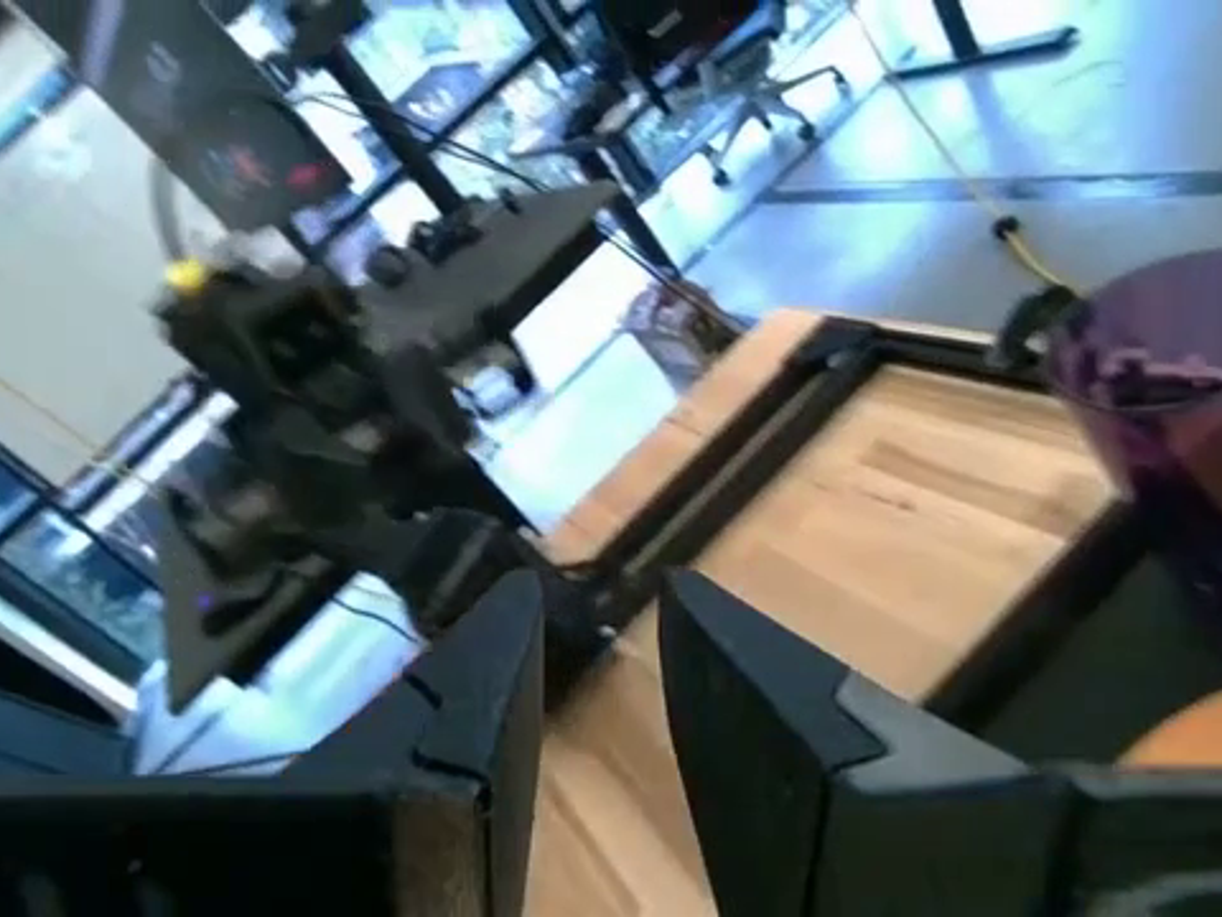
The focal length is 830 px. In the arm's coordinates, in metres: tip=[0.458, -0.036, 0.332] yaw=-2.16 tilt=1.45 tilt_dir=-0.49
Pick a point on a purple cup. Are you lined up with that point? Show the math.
Purple cup: at (1185, 355)
Spot straight below the gripper: below the picture
Error right in the picture ≈ 0.170 m
Error up in the picture ≈ 0.227 m
Picture right, in the arm's axes = (cos(yaw), sin(yaw)) = (cos(-2.16), sin(-2.16)) = (-0.556, -0.831)
Picture up, in the arm's axes = (-sin(yaw), cos(yaw)) = (0.831, -0.556)
Move = error right · picture right + error up · picture up = 0.170 · (-0.556, -0.831) + 0.227 · (0.831, -0.556) = (0.094, -0.267) m
New position = tip + move = (0.458, -0.036) + (0.094, -0.267) = (0.552, -0.303) m
Distance to move = √(0.094² + (-0.267)²) = 0.283 m
Lined up (within 0.02 m)? 0.283 ≥ 0.02, so no
